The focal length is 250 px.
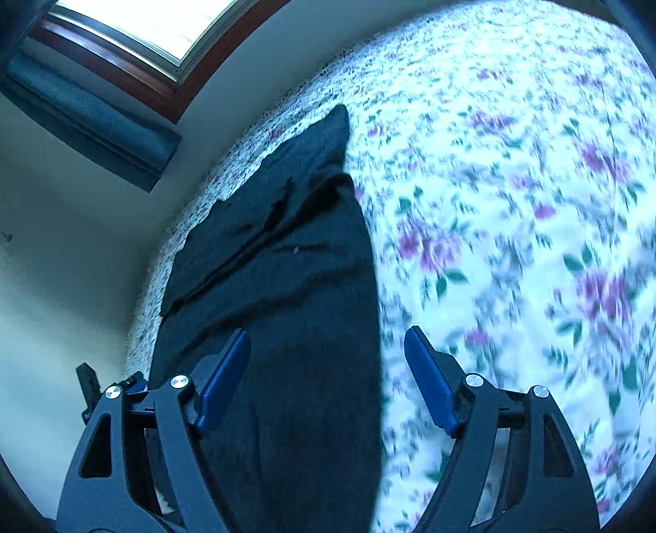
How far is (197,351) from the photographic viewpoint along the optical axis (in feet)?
0.94

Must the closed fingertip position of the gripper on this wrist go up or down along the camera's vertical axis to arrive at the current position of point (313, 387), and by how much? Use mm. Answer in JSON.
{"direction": "down", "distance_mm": 41}

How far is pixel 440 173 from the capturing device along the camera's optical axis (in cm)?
17.2

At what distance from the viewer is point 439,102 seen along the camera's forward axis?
0.698ft

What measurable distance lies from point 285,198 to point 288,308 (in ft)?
0.48

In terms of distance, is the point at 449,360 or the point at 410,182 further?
the point at 410,182

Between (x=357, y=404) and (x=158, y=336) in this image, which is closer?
(x=357, y=404)

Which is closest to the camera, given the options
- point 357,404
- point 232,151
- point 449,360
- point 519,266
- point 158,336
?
point 449,360

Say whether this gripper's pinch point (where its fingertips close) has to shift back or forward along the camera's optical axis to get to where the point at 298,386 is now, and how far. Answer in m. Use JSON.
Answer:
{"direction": "forward", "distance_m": 0.027}

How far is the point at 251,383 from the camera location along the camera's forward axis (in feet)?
0.60

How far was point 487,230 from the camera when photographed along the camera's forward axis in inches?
4.96

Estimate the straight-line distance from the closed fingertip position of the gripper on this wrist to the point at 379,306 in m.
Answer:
0.04

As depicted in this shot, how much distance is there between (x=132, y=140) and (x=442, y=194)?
0.93m

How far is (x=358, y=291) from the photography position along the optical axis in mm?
168

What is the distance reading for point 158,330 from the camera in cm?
45.5

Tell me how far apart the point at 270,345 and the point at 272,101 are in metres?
0.79

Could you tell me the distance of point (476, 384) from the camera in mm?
65

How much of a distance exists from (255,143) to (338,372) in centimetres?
62.8

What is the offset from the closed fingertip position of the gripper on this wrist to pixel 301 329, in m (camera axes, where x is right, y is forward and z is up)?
(-0.019, 0.055, -0.011)

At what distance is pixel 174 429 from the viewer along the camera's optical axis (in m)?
0.05

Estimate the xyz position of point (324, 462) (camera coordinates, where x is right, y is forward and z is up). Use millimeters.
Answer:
(-1, 114, -115)

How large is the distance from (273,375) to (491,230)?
17.9 centimetres

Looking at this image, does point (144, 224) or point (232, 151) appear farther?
point (144, 224)

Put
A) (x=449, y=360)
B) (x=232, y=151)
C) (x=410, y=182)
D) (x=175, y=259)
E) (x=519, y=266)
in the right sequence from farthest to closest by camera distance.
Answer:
(x=232, y=151)
(x=175, y=259)
(x=410, y=182)
(x=519, y=266)
(x=449, y=360)

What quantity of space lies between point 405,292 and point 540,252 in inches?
3.37

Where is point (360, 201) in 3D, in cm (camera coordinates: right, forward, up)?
(3.0, 21.8, 5.7)

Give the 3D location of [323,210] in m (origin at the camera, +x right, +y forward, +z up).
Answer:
(-0.003, 0.237, 0.053)
